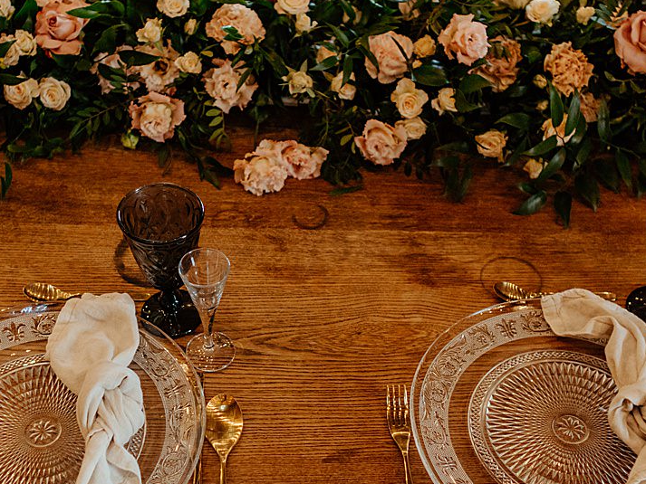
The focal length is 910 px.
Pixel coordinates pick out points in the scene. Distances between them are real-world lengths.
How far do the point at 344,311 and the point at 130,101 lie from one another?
0.46 meters

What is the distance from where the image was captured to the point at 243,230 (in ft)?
3.98

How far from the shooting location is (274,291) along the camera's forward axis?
1137 mm

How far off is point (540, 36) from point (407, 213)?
30 centimetres

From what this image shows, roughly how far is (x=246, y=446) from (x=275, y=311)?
0.20 meters

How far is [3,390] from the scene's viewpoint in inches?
39.9

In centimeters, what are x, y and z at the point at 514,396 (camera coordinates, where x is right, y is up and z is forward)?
(21, -17, 102)

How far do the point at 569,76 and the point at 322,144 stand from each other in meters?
0.34

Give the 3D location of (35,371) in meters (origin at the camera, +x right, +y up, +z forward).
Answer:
(-0.33, -0.15, 1.03)

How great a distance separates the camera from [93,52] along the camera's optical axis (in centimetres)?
126

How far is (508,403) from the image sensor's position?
39.8 inches

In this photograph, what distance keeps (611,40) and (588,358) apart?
458 mm

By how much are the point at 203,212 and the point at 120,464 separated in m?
0.34

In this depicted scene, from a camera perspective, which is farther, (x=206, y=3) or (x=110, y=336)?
(x=206, y=3)

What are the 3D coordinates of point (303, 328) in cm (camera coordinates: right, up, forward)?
(-2, -11, 109)

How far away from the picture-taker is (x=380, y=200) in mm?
1259

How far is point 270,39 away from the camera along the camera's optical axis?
4.13ft

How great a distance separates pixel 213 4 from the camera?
1261 mm

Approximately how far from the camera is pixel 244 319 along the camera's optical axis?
3.62 feet

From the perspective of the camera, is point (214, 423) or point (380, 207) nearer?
point (214, 423)
